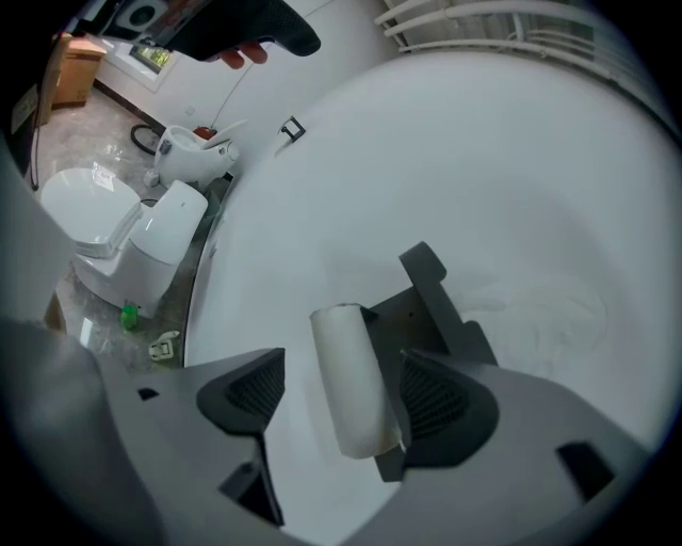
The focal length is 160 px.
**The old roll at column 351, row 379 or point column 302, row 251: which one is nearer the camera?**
The old roll at column 351, row 379

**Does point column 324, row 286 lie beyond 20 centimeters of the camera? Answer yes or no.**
Yes

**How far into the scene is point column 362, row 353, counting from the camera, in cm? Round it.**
About 9 centimeters

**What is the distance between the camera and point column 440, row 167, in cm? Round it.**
About 20 centimeters

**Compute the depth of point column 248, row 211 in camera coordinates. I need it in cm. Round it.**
About 60 centimeters

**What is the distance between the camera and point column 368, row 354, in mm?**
About 96 millimeters

